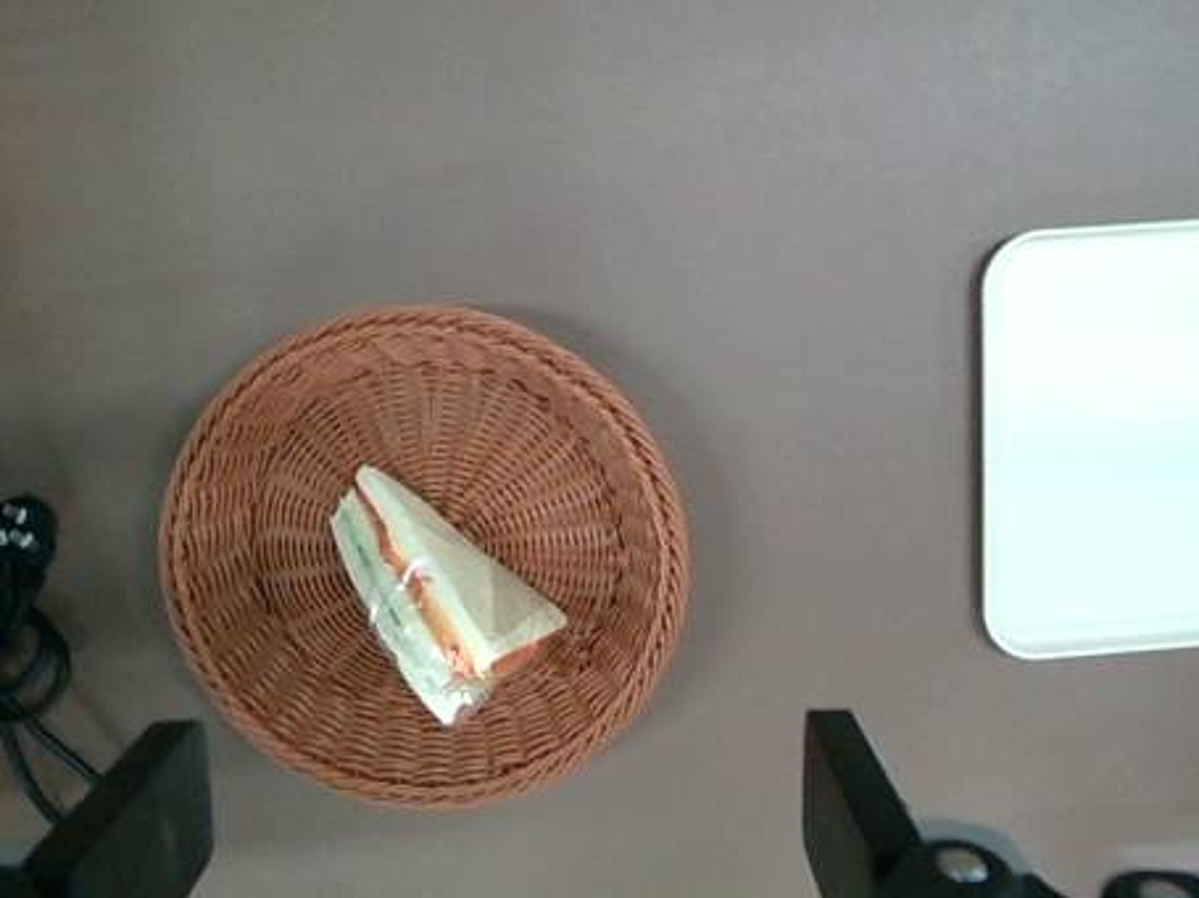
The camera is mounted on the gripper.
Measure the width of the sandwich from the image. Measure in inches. 2.8 in
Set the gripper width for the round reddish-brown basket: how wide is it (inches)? 11.6 in
